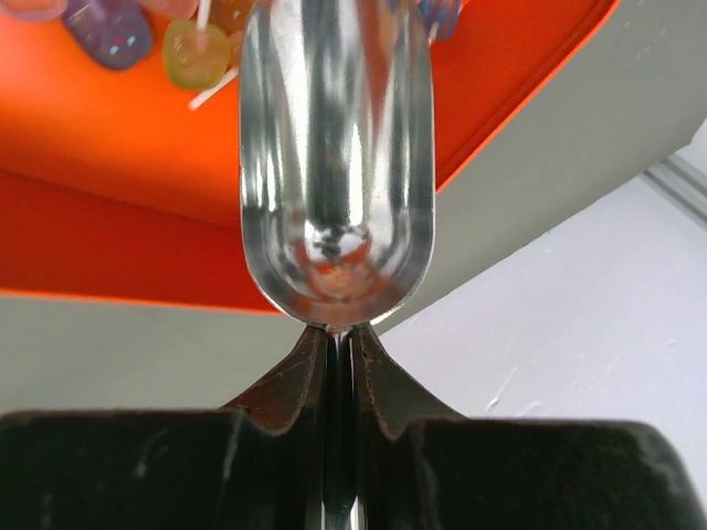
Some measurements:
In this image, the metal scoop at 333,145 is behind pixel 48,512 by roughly 9.5 cm.
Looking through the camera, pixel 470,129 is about 17.5 cm away.
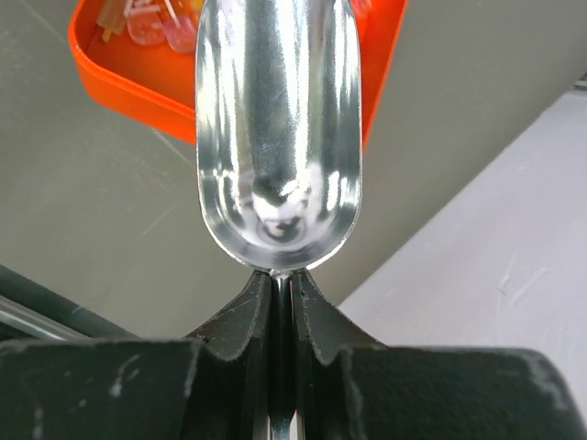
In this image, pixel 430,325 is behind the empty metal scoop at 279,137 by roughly 32.6 cm.
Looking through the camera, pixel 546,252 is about 42.7 cm away.
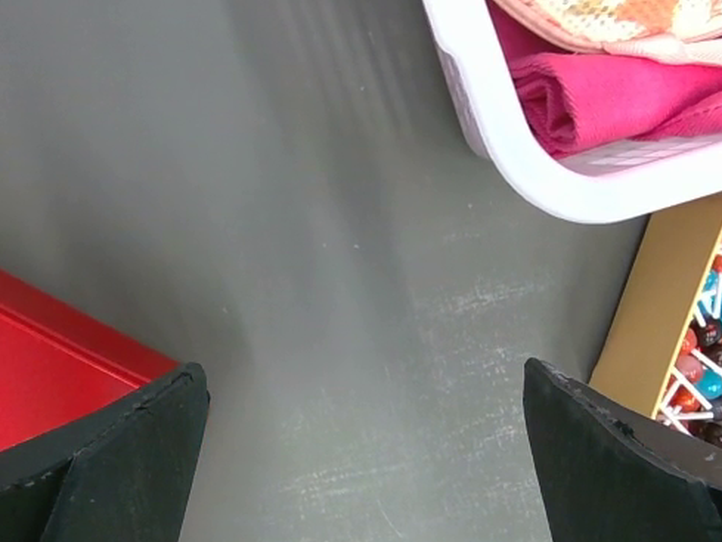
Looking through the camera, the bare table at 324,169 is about 26.5 cm away.
